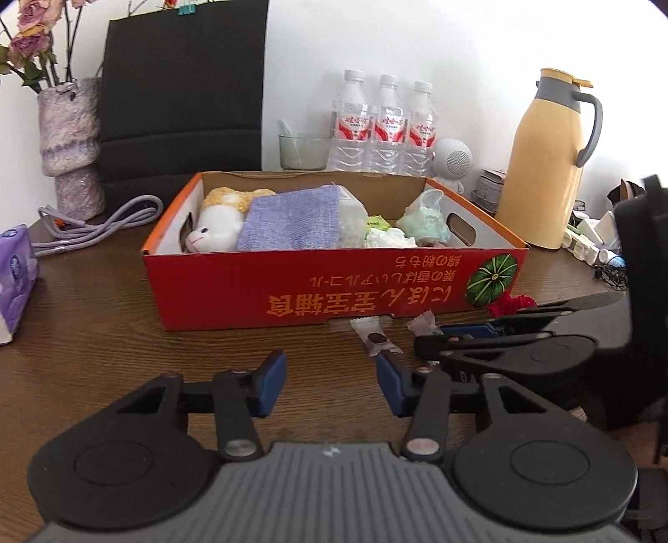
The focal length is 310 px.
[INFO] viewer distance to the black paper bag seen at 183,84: 32.8 cm.
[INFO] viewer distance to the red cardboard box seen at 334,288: 23.1 cm.
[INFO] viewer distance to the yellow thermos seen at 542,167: 39.6 cm.
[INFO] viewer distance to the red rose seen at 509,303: 24.4 cm.
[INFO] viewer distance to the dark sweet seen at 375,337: 24.0 cm.
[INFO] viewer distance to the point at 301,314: 24.1 cm.
